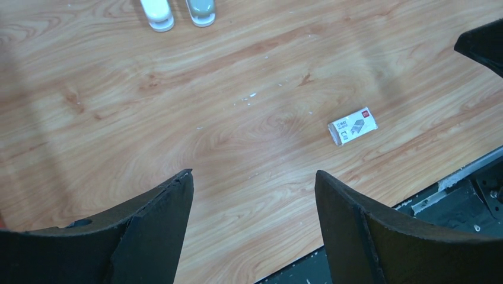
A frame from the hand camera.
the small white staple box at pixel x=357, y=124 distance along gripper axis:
6 inches
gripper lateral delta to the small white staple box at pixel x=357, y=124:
Right by 5 inches
